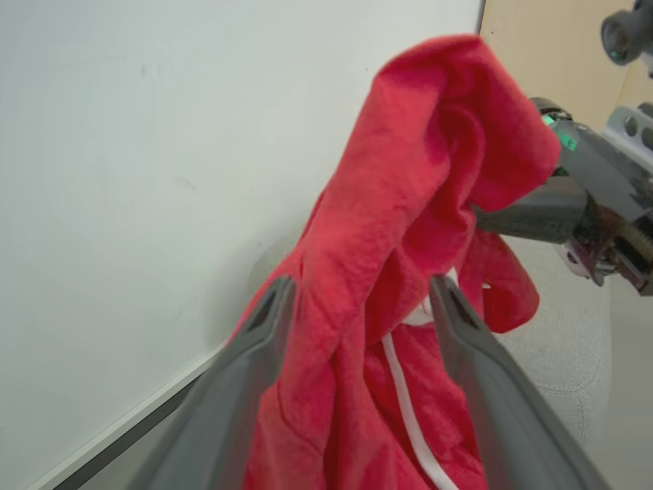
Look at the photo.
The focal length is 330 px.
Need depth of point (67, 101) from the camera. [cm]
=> 42.2 cm
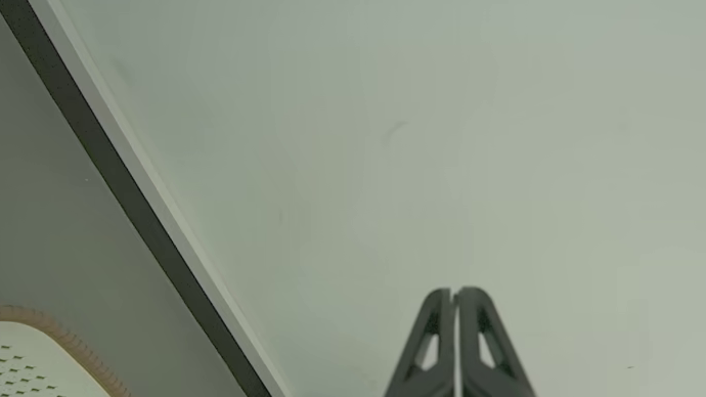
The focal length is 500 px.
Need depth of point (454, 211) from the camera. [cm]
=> 59.8 cm
